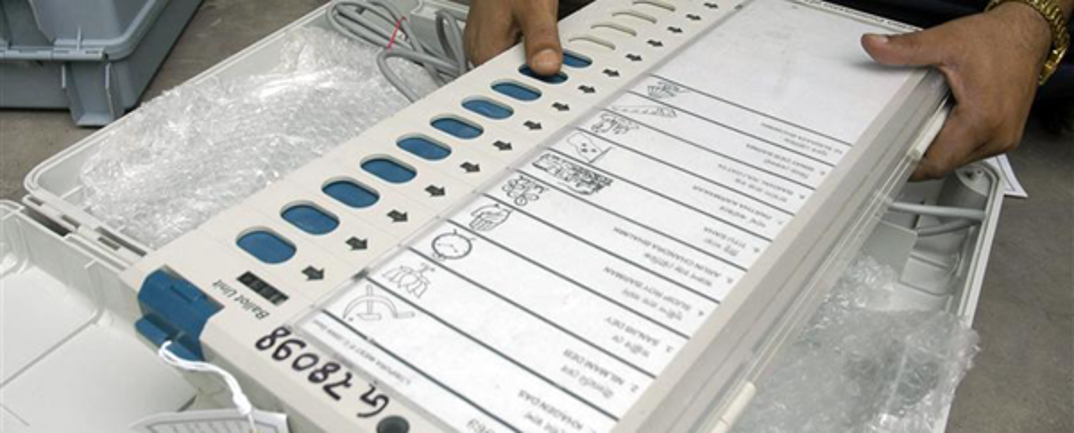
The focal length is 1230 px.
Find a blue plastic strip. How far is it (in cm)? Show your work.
Location: (174, 314)
Edges: (149, 276), (203, 360)
Size in the image = √((203 - 149)² + (360 - 276)²) = 100 px
True size ≈ 5.2 cm
Distance from the camera = focal length × true size / size in the image = 1230 × 5.2 / 100 = 64.0 cm
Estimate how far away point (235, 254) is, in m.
0.67
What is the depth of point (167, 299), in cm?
63.8
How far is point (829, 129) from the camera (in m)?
0.82
